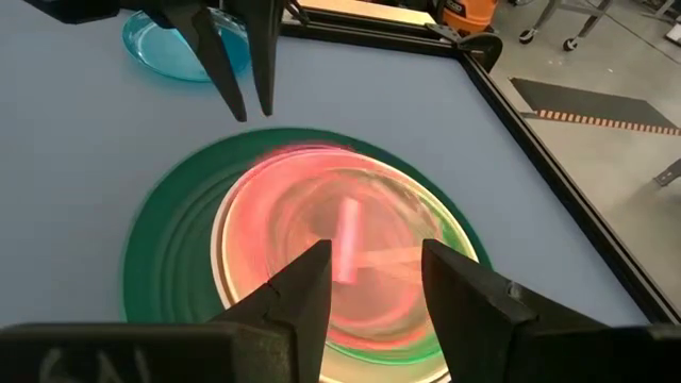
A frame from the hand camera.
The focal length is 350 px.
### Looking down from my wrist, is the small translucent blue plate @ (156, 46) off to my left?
Yes.

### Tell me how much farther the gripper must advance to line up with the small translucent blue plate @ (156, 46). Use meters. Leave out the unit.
0.358

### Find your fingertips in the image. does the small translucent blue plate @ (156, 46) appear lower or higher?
Higher.

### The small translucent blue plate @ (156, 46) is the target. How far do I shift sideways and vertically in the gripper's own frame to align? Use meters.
0.237 left, 0.079 up

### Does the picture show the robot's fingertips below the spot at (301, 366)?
No.

